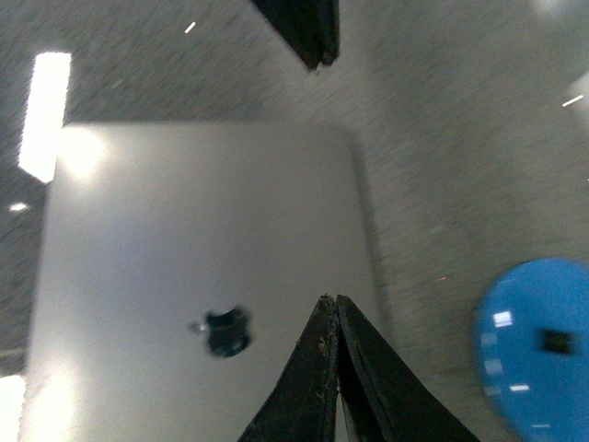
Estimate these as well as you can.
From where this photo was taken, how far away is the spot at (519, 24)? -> Roughly 40.5cm.
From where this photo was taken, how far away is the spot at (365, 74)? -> Roughly 37.1cm.
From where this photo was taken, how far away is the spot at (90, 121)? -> Roughly 29.3cm.
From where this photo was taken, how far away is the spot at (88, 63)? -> Roughly 31.3cm.
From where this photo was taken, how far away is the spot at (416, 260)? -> Roughly 30.3cm.
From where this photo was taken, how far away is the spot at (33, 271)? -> Roughly 23.7cm.
